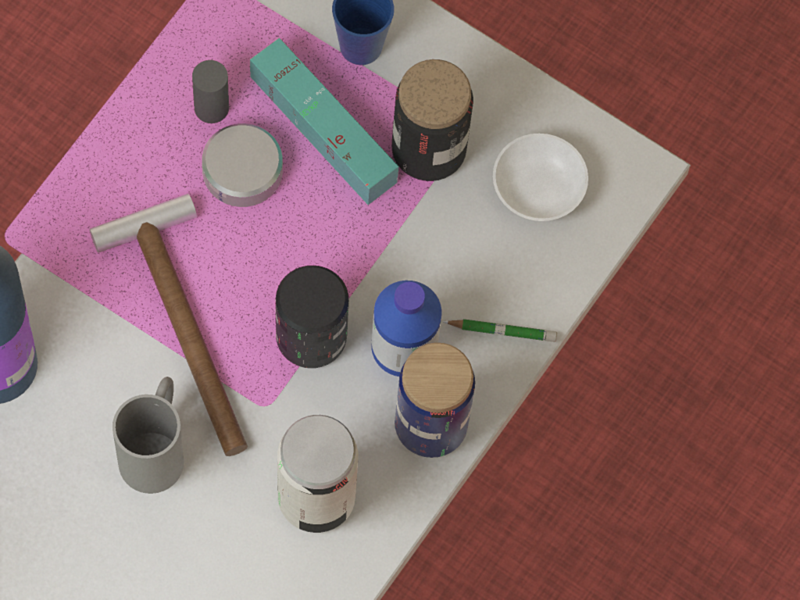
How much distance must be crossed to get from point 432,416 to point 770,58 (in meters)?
1.38

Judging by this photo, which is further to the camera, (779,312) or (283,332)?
(779,312)

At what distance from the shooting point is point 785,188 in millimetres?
4062

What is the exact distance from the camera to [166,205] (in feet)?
10.18

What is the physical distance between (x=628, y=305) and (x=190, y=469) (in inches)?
43.66

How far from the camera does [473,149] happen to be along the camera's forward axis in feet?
10.40

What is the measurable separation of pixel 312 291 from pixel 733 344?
3.704ft

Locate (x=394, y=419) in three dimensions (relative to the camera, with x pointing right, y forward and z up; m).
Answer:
(-0.006, 3.054, -0.124)

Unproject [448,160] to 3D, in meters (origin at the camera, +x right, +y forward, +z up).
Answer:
(0.050, 3.106, 0.146)

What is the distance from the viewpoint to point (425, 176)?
123.48 inches

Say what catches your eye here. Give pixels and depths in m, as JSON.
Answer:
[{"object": "bottle", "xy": [404, 323], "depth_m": 2.966}, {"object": "can", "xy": [312, 316], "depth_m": 2.974}]

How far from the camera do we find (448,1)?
4.15 m

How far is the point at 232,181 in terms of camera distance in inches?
122.29

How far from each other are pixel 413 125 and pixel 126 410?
41.7 cm

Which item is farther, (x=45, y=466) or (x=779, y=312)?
(x=779, y=312)

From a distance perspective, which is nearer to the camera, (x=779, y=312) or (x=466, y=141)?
(x=466, y=141)

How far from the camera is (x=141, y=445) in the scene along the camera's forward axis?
3.03 m

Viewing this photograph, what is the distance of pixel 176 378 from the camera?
3.06m
